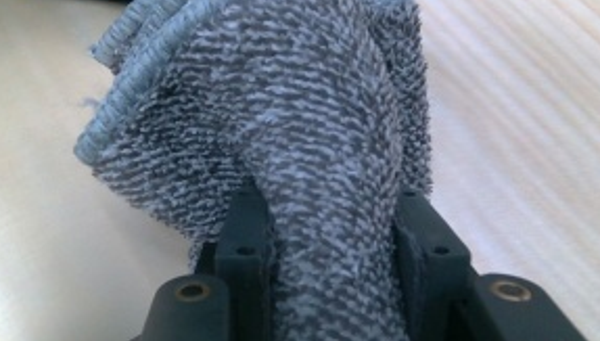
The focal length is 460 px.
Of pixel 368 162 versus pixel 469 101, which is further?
pixel 469 101

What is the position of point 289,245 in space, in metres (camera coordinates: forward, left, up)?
(0.072, 0.002, -0.012)

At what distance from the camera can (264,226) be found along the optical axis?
0.072 m

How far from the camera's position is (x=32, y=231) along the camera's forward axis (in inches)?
5.16

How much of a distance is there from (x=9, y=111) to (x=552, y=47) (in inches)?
6.82

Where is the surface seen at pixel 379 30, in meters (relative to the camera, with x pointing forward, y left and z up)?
(0.091, -0.015, 0.027)

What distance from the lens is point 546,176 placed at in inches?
5.04

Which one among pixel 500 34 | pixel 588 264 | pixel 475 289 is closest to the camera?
pixel 475 289

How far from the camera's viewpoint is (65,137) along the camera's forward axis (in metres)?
0.141

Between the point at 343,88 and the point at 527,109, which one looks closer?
the point at 343,88

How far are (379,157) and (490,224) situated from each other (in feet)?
0.210

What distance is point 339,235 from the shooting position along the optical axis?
7.0 cm

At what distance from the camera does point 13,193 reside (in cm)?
13.5

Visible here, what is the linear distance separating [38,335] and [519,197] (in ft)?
0.452

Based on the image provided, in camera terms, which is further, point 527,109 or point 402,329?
point 527,109

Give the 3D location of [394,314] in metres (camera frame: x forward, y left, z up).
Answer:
(0.070, -0.014, -0.022)

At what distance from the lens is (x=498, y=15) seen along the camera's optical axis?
147 mm

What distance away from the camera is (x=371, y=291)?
69mm

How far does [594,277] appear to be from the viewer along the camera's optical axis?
11.8cm

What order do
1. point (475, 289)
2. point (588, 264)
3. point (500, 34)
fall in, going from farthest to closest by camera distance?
point (500, 34), point (588, 264), point (475, 289)

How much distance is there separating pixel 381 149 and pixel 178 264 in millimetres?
73

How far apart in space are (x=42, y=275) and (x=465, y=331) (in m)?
0.116

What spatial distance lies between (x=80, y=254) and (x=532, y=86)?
0.464ft
